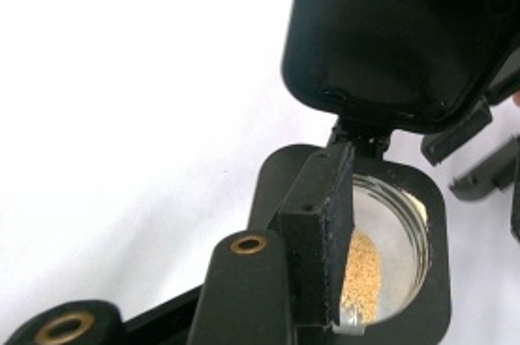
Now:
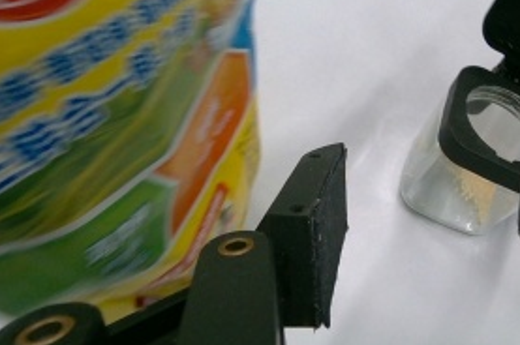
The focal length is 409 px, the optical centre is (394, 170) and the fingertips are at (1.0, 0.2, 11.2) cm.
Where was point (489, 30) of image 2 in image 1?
[297, 82]
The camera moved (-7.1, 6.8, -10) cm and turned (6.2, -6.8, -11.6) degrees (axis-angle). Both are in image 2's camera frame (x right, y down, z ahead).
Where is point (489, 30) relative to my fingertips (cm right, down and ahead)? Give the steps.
In image 1: (297, 82)
Lens distortion: small
With the camera's turn undone = (297, 82) rotated by (-6.2, 6.8, 11.6) degrees = (363, 116)
Parallax in x = 363 − 489 = -126 px
Pixels from centre = 363 − 394 = -31 px
Depth = (focal length × move right − pixels from centre × move ahead) / parallax = (409 × (-7.1) − (-31) × (-10)) / (-126) = (-2903.9 − 310) / (-126) = -3213.9 / (-126) = 25.5 cm
Right of the camera = (x − centre x) × depth / focal length = (489 − 394) × 25.5 / 409 = 5.9 cm
Down from the camera = (y − centre y) × depth / focal length = (30 − 170) × 25.5 / 409 = -8.7 cm
From the fingertips = (right, down, depth) − fingertips = (5.9, -8.7, 25.5) − (1.0, 0.2, 11.2) = (4.9, -8.9, 14.3) cm
Between the fingers? no
